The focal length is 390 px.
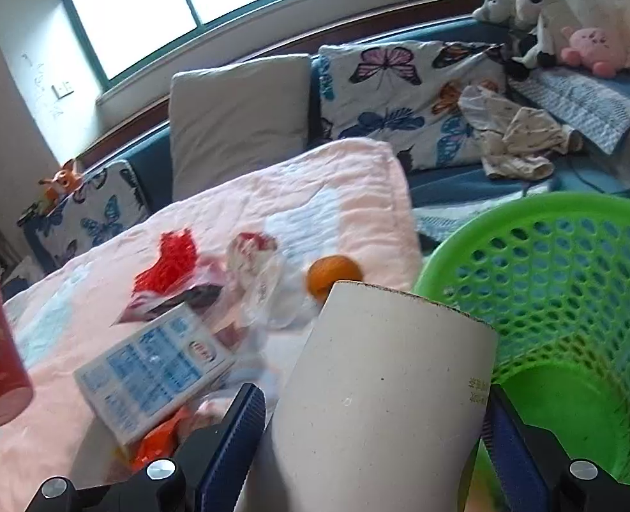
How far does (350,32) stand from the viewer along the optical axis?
1401mm

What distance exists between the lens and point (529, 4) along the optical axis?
0.886 meters

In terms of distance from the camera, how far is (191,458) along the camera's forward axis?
0.078m

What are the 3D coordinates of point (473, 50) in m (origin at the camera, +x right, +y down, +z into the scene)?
(0.477, -0.668, 1.057)

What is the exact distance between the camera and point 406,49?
1084 mm

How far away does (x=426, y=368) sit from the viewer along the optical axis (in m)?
0.088

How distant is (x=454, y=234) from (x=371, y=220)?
113 mm

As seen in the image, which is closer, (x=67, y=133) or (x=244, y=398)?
(x=244, y=398)

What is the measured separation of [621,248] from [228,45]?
1.971 metres

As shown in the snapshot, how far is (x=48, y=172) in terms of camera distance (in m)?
1.515

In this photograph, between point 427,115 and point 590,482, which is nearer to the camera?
point 590,482

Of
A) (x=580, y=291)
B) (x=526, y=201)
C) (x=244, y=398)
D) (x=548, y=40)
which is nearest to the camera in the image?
(x=244, y=398)

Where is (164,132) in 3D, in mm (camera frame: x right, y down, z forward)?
(-583, -473, 1377)

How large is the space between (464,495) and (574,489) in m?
0.036

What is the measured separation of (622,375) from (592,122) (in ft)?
2.312

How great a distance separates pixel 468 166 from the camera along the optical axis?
1010mm

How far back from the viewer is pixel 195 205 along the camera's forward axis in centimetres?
63.9
